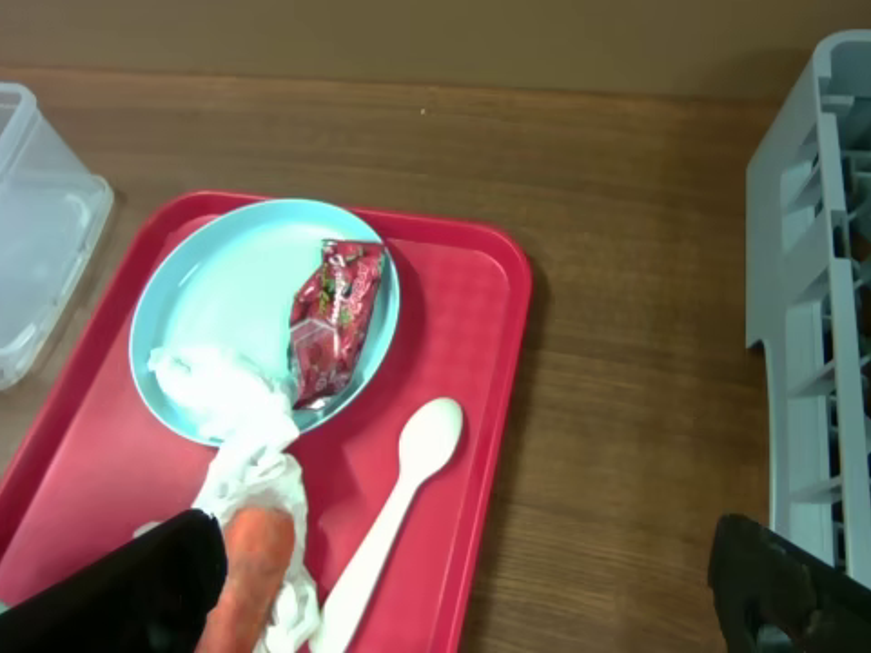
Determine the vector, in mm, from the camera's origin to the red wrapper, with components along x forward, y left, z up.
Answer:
[386, 84, 11]
